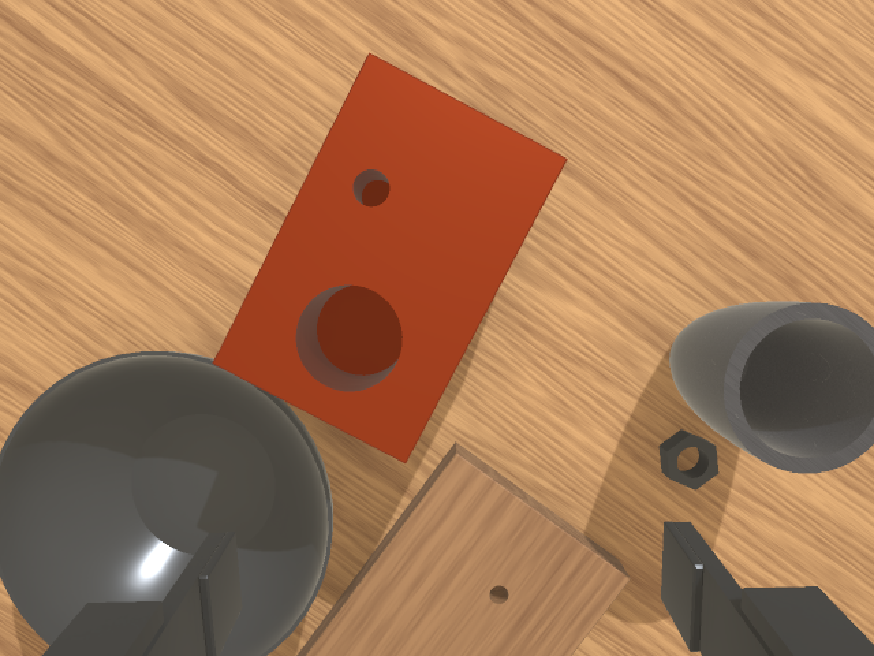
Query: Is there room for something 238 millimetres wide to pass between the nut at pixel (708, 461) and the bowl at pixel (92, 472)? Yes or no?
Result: No.
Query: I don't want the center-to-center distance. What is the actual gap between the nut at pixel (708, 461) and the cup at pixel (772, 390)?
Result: 11 millimetres.
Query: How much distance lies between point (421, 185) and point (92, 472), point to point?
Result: 174 millimetres.
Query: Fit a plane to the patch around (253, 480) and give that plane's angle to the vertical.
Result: 90 degrees.
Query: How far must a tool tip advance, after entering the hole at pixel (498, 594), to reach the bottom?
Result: 12 millimetres.
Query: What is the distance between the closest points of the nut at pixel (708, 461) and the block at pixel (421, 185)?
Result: 93 millimetres.
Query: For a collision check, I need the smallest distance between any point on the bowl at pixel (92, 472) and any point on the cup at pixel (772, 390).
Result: 126 millimetres.
